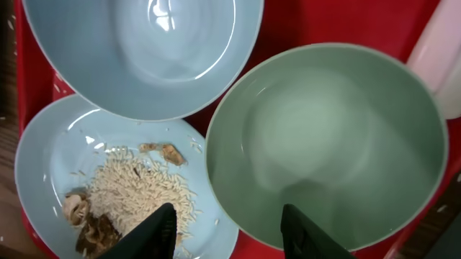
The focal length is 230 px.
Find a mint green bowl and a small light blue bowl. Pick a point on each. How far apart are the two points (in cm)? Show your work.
Mint green bowl: at (324, 137), depth ≈ 16.3 cm
Small light blue bowl: at (145, 50), depth ≈ 16.1 cm
Difference across the image ≈ 13.8 cm
Depth difference = 16.3 - 16.1 = 0.2 cm
Straight-line distance = sqrt(difference across the image^2 + depth difference^2) = sqrt(13.8^2 + 0.2^2) = 13.8 cm
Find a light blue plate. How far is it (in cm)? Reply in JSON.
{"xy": [43, 158], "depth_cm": 19.5}
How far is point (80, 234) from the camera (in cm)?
20.9
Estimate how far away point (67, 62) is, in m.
0.130
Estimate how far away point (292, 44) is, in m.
0.148
